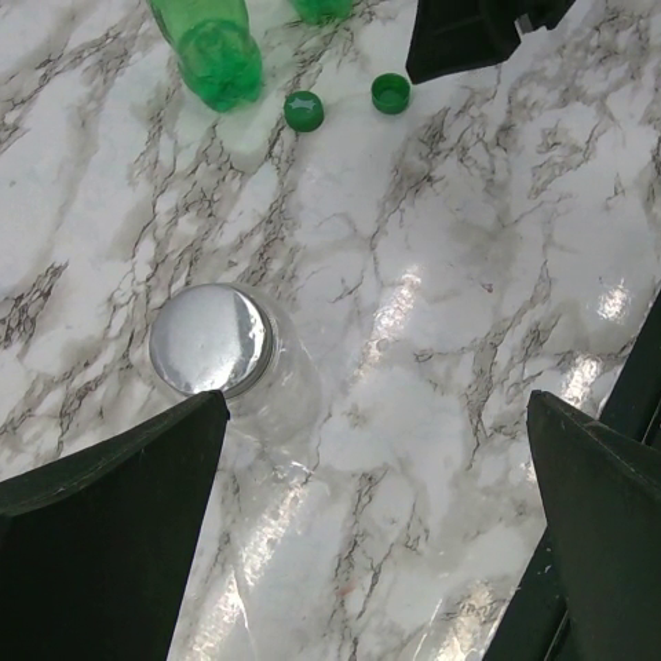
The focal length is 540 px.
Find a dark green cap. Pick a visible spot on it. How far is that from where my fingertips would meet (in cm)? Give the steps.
Where the fingertips would meet: at (374, 405), depth: about 14.9 cm
Dark green cap: at (303, 106), depth: about 40.5 cm
Forward = object depth - fingertip depth = 40.5 - 14.9 = 25.6 cm
Right of the fingertips: about -6.5 cm
Down from the fingertips: about -19.3 cm
Distance = sqrt(forward^2 + right^2 + down^2) = sqrt(25.6^2 + (-6.5)^2 + (-19.3)^2) = 32.7 cm
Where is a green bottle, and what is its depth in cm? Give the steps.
Location: (208, 30)
Edges: (178, 58), (251, 36)
Size in pixels = sqrt((251 - 178)^2 + (58 - 36)^2) = 76 px
Physical size: about 5.2 cm
Depth = focal length * physical size / size in pixels = 540 * 5.2 / 76 = 36.9 cm
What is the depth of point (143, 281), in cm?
37.8
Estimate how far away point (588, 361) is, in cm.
37.2
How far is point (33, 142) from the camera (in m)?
0.407
